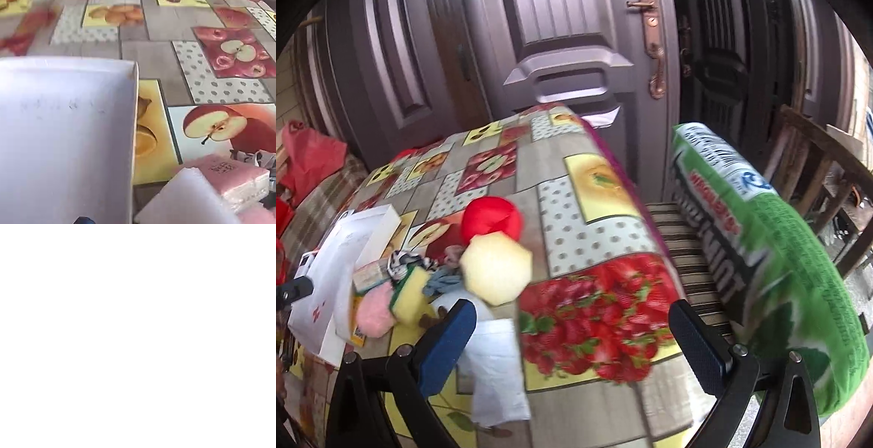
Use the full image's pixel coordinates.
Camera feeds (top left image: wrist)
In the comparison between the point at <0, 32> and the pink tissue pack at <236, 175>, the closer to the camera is the pink tissue pack at <236, 175>.
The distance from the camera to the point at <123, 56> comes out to 387 millimetres.
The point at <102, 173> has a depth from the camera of 235 millimetres.
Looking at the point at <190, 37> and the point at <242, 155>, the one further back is the point at <190, 37>.
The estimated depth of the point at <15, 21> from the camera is 474 millimetres.
